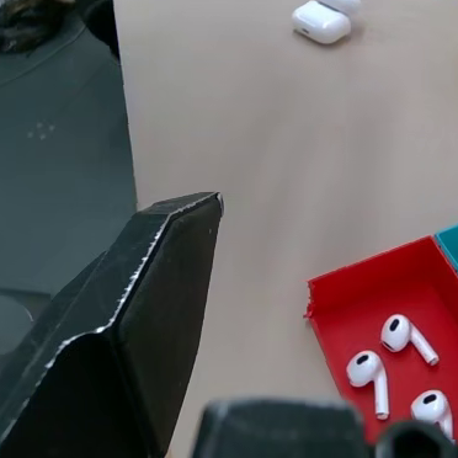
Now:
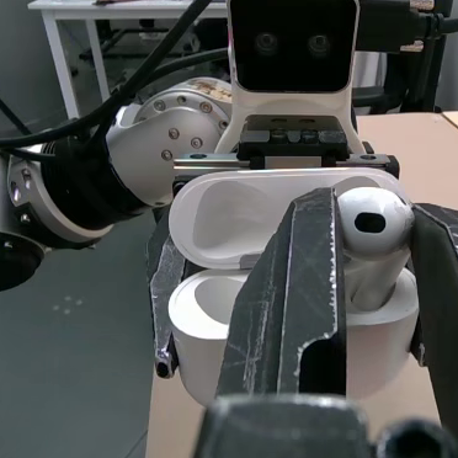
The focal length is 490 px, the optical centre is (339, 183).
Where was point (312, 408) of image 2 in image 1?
on the gripper
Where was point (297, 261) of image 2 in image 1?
on the gripper
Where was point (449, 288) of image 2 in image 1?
on the gripper
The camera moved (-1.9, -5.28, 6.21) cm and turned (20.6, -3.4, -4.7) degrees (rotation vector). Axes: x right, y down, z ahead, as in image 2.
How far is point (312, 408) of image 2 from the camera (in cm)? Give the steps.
Same point in image 1: it moves with the camera, so can't triangulate
Estimated depth ≈ 4.8 cm
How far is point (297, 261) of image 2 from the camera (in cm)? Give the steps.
Same point in image 1: it moves with the camera, so can't triangulate
Estimated depth ≈ 7.0 cm
